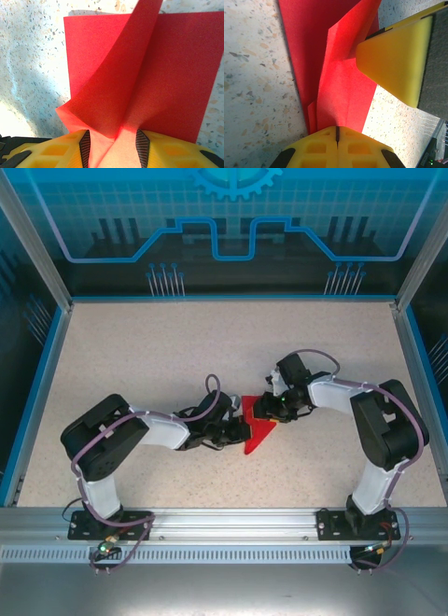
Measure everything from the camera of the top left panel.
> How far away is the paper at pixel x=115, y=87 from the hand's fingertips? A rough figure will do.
4 centimeters
